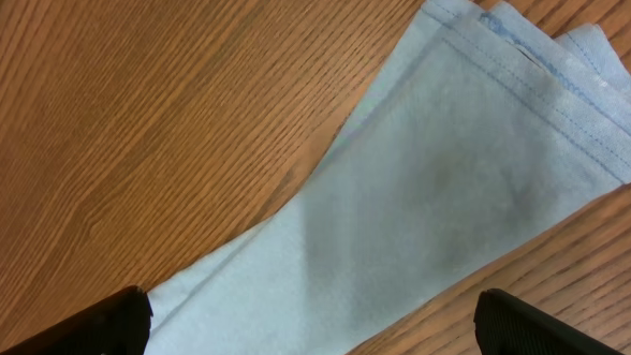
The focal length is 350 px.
Please estimate how far point (390, 80) lies from point (428, 118). In centimetres, please.
=> 3.0 cm.
Please estimate how far point (142, 132) lies from point (610, 71). In centimetres, please.
=> 27.8 cm.
Please estimate how far point (410, 197) lies from point (366, 267). In centimetres, please.
=> 5.1 cm.
I'd like the distance from the camera to point (610, 71). In centimetres, please.
=> 16.9 cm.
i need the depth for point (115, 247)
In centimetres, please.
=> 26.5 cm.
How far does the camera sit from point (366, 267) in centimetres?
=> 21.4 cm.
If you measured from the camera, would point (390, 80) or point (142, 132) be closer?
=> Point (390, 80).
depth of point (428, 118)
In centimetres, please.
=> 19.4 cm.
